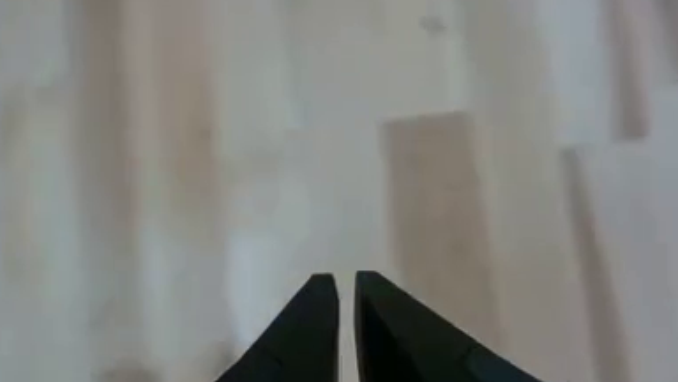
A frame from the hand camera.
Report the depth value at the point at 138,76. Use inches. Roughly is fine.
around 12 inches
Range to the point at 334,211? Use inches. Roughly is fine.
around 12 inches
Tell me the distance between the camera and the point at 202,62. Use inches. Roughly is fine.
around 12 inches
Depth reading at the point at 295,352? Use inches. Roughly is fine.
around 3 inches
